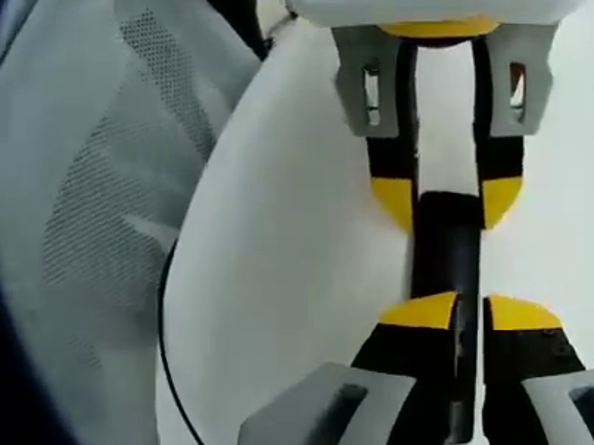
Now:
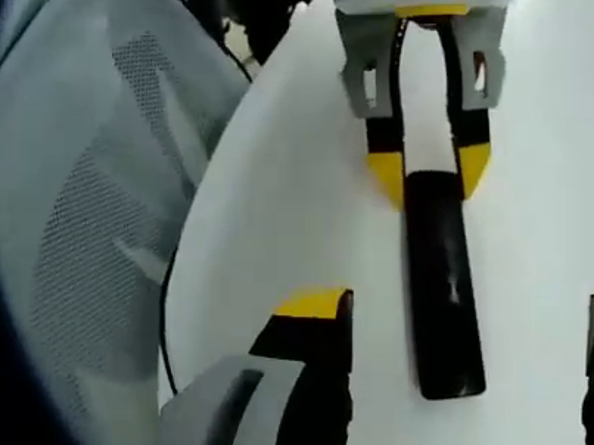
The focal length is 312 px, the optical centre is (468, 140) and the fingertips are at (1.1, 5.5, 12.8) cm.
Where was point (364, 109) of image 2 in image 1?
[364, 126]
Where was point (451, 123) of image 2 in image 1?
[476, 144]
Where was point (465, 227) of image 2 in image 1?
[480, 260]
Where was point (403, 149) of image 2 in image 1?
[414, 169]
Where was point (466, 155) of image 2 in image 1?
[490, 187]
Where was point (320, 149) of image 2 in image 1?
[330, 151]
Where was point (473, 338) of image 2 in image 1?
[468, 389]
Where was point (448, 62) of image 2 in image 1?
[478, 71]
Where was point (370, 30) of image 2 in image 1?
[362, 31]
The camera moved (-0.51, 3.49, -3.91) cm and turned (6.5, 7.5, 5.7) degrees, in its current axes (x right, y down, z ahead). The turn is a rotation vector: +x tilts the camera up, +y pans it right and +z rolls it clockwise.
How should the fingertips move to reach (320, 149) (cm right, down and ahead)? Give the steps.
In image 1: (330, 151)
Lens distortion: significant, but it mostly cancels in the depth
Without the rotation = (330, 151) rotated by (-6.5, -7.5, -5.7) degrees = (279, 206)
Shift in y = 206 - 149 = 57 px
Pixels from centre = 206 - 140 = 66 px
Depth = (focal length × move down - pixels from centre × move ahead) / shift = (312 × 3.49 - 66 × (-3.91)) / 57 = (1088.88 - (-258.06)) / 57 = 1346.94 / 57 = 23.6 cm
Right of the camera ≈ -12.1 cm
Down from the camera ≈ 0.7 cm
From the fingertips = (right, down, depth) - fingertips = (-12.1, 0.7, 23.6) - (1.1, 5.5, 12.8) = (-13.2, -4.8, 10.8) cm
Is that point where the fingertips would close? no
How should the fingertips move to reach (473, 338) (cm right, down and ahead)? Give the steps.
In image 1: (468, 389)
Lens distortion: too large to triangulate
Estimated depth ≈ 14.9 cm
Right of the camera ≈ 0.3 cm
Down from the camera ≈ 11.0 cm
From the fingertips = (right, down, depth) - fingertips = (0.3, 11.0, 14.9) - (1.1, 5.5, 12.8) = (-0.8, 5.5, 2.1) cm
Is that point where the fingertips would close? no
